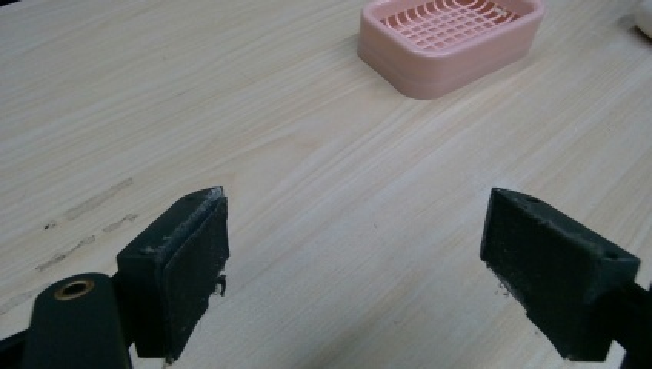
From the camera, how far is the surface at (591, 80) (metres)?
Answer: 0.239 m.
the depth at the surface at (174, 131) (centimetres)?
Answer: 22.5 cm.
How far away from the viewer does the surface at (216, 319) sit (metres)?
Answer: 0.154 m.
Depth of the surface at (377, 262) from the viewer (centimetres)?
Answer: 16.7 cm.
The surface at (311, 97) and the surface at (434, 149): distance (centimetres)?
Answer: 9.3 cm.
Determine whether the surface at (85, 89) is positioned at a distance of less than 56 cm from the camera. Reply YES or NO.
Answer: YES.
